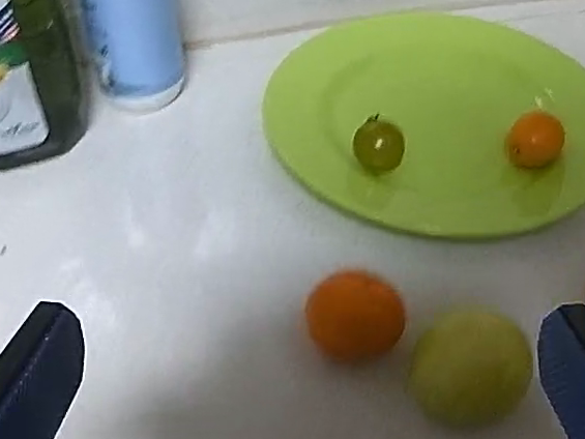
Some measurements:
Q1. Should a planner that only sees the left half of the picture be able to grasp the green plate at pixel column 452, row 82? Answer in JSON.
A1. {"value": "no"}

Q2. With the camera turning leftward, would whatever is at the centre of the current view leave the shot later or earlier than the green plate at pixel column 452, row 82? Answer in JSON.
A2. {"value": "later"}

